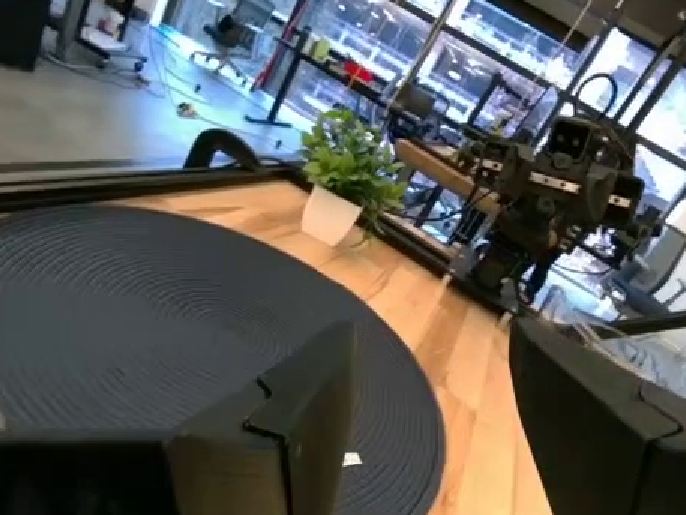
For my depth test, please say which of point (279, 18) and point (388, 198) is the farther object.
=> Point (279, 18).
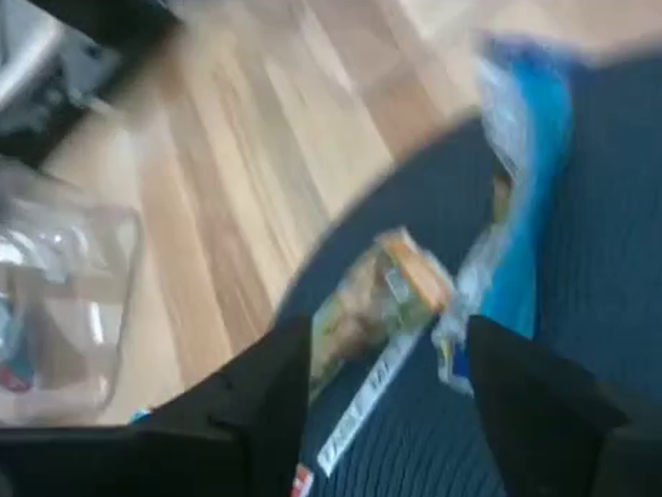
For my depth test, please say which of point (377, 37) and point (577, 112) is the farther object.
=> Point (377, 37).
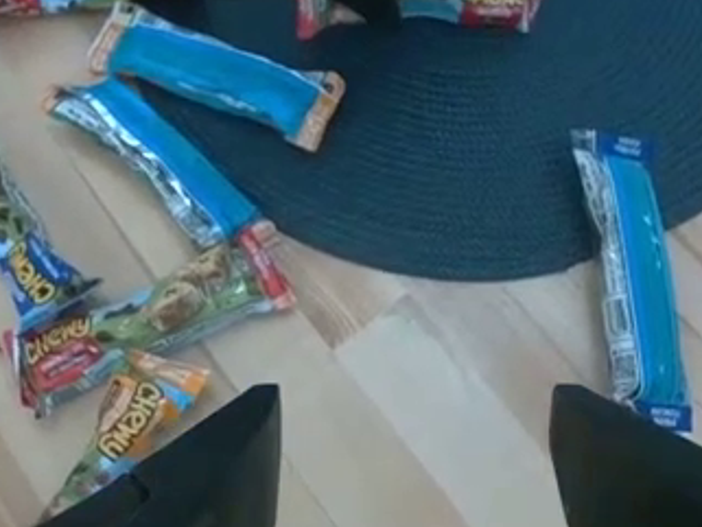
For my depth test, please say which of point (145, 73) and point (381, 501) is the farther object.
=> Point (145, 73).
